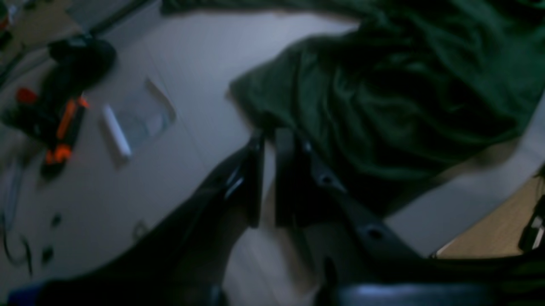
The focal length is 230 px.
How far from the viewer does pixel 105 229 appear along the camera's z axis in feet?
0.995

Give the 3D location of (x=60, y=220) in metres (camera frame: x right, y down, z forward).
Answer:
(-0.317, 0.095, 0.333)

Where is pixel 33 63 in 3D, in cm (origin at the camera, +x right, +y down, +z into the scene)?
(-57.6, -21.8, 53.5)

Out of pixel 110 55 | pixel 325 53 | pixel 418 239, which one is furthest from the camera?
pixel 110 55

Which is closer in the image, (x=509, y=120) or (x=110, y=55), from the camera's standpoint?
(x=509, y=120)

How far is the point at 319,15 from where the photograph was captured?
349mm

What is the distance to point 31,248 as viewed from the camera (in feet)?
1.079

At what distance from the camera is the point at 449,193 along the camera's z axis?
0.211 meters

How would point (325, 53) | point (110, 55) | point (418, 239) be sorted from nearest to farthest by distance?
point (418, 239) < point (325, 53) < point (110, 55)

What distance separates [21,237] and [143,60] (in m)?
0.344

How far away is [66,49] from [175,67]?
0.208 m

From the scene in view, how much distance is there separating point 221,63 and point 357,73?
0.696 ft

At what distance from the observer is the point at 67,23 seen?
22.47 inches

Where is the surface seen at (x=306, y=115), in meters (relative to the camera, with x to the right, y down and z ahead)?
(0.034, -0.046, 0.267)

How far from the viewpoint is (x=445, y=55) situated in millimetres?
244

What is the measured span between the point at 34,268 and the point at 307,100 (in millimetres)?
437

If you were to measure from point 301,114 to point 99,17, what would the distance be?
0.611m

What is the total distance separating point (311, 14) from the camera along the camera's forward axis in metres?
0.355

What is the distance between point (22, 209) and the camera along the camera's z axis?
14.43 inches

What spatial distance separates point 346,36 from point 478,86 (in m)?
0.153

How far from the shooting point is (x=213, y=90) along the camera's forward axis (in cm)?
34.8

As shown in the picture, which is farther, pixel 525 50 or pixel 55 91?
pixel 55 91

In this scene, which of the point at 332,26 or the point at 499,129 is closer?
the point at 499,129
